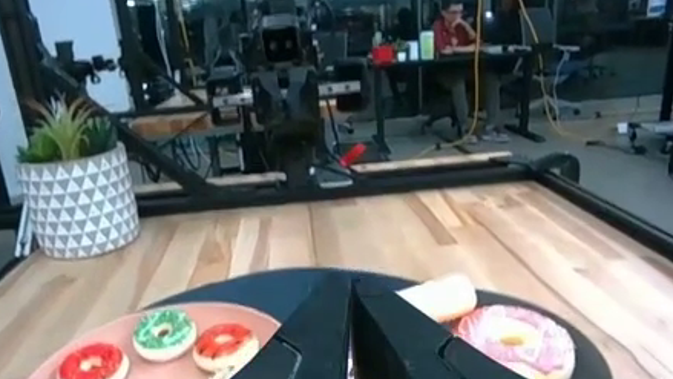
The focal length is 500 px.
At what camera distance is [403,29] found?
13.527 ft

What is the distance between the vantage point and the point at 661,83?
4.598 m

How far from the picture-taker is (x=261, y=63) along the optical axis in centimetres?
58.7

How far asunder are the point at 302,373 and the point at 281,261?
19.70 inches

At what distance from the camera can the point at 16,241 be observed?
0.671 metres

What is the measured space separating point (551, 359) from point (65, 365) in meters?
0.340

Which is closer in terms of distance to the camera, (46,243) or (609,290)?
(609,290)

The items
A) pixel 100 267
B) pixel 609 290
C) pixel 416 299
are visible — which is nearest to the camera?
pixel 416 299

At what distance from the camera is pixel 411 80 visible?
4.475 m

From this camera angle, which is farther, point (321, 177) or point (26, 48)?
point (321, 177)

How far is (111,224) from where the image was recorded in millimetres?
610

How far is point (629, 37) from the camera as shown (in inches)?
176.56

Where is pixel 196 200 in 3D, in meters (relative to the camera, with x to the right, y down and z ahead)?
(-0.212, 0.017, 0.748)

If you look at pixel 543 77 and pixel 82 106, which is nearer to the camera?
pixel 82 106

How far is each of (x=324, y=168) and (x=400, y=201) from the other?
13.9 cm

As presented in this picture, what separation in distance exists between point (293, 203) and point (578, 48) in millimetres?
4476

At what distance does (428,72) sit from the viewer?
4.451 meters

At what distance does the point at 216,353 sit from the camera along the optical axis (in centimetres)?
35.7

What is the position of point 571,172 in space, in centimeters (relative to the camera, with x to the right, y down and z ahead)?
(35.6, -2.5, 78.0)

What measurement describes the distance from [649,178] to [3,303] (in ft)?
12.366

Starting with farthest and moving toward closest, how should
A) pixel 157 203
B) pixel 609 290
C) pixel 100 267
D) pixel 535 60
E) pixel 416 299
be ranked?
pixel 535 60, pixel 157 203, pixel 100 267, pixel 609 290, pixel 416 299

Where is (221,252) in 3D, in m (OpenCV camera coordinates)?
(-0.139, 0.076, 0.591)

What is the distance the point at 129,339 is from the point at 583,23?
4867 mm
